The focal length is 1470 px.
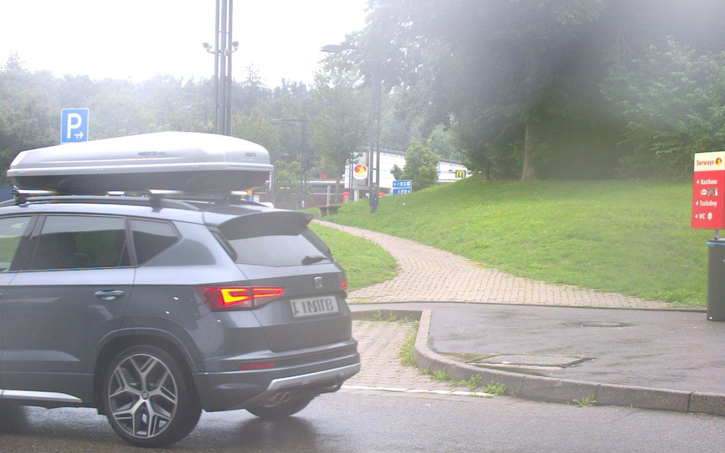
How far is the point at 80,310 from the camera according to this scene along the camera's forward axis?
9555 mm

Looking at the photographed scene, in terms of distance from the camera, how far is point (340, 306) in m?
9.40

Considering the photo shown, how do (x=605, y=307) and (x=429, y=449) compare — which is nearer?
(x=429, y=449)

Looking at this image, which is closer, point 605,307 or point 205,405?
point 205,405

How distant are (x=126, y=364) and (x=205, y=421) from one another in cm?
63

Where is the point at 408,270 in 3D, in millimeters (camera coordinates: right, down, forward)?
(795, 762, 25664)

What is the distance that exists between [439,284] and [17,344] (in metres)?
14.4

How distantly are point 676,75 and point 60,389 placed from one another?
114 feet

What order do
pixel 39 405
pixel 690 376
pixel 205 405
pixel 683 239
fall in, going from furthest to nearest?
pixel 683 239, pixel 690 376, pixel 39 405, pixel 205 405

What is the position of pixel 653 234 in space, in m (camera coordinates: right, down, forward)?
(5.75, 0.16, 29.19)

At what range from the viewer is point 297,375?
8969 millimetres

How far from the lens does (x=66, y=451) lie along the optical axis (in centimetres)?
932

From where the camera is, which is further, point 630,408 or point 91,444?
point 630,408

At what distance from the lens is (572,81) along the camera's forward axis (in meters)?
45.6

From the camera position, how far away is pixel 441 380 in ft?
42.6

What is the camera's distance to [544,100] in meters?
45.2

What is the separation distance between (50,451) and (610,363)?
5.73 meters

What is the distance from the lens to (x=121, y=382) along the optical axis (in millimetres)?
9351

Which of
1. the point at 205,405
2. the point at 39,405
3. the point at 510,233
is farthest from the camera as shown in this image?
the point at 510,233

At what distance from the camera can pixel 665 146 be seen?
144 feet

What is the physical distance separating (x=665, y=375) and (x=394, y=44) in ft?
107

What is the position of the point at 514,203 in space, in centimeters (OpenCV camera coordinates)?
(403, -61, 3903)

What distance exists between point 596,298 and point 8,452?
12802 mm
